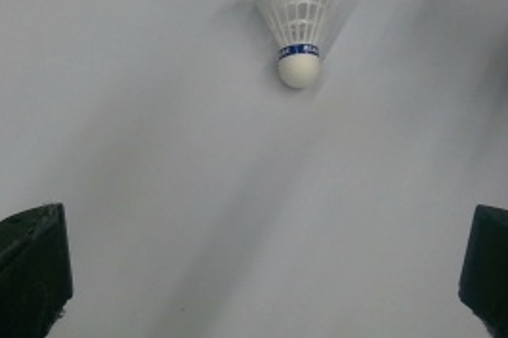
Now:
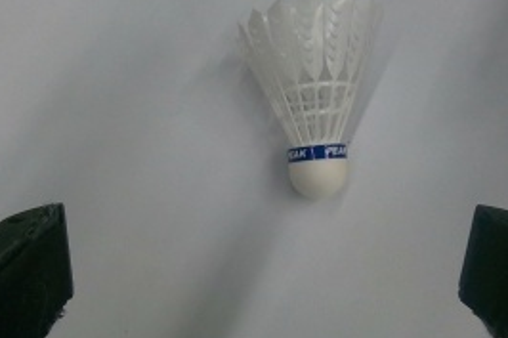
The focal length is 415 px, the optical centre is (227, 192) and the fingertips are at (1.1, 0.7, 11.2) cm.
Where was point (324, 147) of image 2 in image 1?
[303, 45]
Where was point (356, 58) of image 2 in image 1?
out of view
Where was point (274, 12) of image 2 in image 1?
out of view
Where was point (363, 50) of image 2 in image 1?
out of view
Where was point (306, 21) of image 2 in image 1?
out of view
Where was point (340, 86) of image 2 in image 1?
[313, 4]
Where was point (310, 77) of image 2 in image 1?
out of view
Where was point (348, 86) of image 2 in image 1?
[319, 5]
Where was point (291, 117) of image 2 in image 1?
[280, 28]
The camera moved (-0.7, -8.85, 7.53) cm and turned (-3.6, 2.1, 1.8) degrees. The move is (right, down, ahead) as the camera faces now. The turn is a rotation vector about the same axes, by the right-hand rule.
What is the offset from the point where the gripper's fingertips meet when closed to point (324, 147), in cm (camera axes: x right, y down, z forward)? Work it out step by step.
Match in image 1: (303, 45)
Lens distortion: small
Without the rotation = (303, 45) rotated by (3.6, -2.1, -1.8) degrees = (284, 14)
Disparity in y = 14 - 147 = -133 px
Pixels from centre = 14 - 192 = -178 px
Depth = (focal length * move down - pixels from centre * move ahead) / disparity = (415 * (-8.85) - (-178) * 7.53) / (-133) = (-3672.75 - (-1340.34)) / (-133) = -2332.41 / (-133) = 17.5 cm
Right of the camera = (x - centre x) * depth / focal length = (324 - 227) * 17.5 / 415 = 4.1 cm
Down from the camera = (y - centre y) * depth / focal length = (147 - 192) * 17.5 / 415 = -1.9 cm
Offset = (right, down, depth) - fingertips = (4.1, -1.9, 17.5) - (1.1, 0.7, 11.2) = (3.0, -2.6, 6.3) cm
Would the fingertips close on that exact spot? no
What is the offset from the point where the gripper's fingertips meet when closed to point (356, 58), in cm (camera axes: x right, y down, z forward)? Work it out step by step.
Match in image 1: out of view, so can't triangulate
Depth by eye ≈ 17.0 cm
Right of the camera = (x - centre x) * depth / focal length = (356 - 227) * 17.0 / 415 = 5.3 cm
Down from the camera = (y - centre y) * depth / focal length = (58 - 192) * 17.0 / 415 = -5.5 cm
Offset = (right, down, depth) - fingertips = (5.3, -5.5, 17.0) - (1.1, 0.7, 11.2) = (4.2, -6.2, 5.8) cm
Would the fingertips close on that exact spot? no
